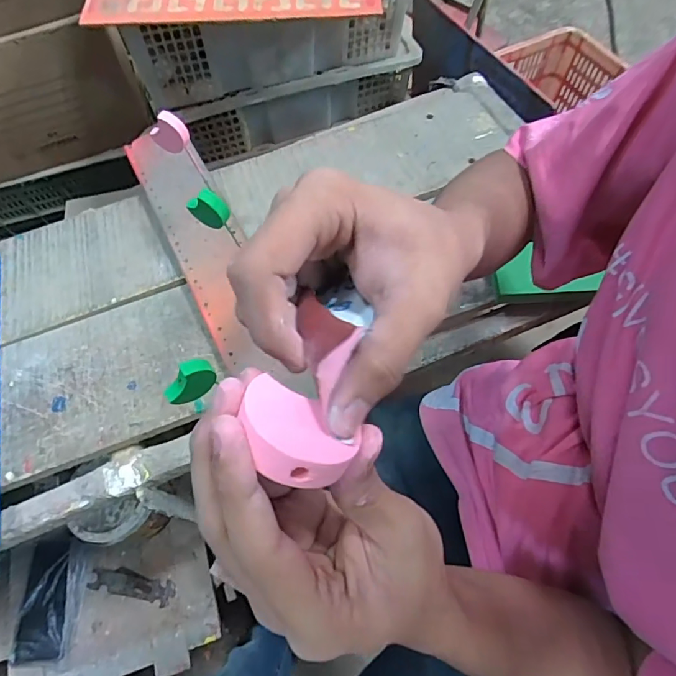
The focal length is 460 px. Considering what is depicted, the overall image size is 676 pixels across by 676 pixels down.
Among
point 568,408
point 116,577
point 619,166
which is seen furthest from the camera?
point 116,577

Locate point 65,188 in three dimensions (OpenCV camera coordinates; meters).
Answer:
(-0.710, -0.389, 1.210)

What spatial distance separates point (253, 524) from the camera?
0.464 feet

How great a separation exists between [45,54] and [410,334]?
117.7 centimetres

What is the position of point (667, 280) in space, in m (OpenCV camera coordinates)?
(0.185, -0.032, 0.261)

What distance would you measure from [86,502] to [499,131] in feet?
2.308

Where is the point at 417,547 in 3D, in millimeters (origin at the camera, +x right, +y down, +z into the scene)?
(31, 81, 181)

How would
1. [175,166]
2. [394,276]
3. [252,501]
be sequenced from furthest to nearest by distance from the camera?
[175,166], [394,276], [252,501]

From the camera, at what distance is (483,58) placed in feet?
2.589

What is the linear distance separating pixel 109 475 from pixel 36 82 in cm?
95.1

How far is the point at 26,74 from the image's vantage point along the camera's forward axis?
3.210 ft

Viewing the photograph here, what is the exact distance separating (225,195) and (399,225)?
522mm

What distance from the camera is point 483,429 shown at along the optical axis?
0.465 m

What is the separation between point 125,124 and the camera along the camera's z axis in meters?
1.140

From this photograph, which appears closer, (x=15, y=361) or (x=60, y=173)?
(x=15, y=361)

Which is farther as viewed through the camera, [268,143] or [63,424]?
[268,143]

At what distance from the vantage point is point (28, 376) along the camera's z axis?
542 millimetres

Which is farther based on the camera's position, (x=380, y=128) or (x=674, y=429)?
(x=380, y=128)

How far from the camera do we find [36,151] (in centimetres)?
111.1

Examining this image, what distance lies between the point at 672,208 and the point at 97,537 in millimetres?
741

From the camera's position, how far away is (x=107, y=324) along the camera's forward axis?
22.24 inches

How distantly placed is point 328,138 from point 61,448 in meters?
0.537

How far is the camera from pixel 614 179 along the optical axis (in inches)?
11.57
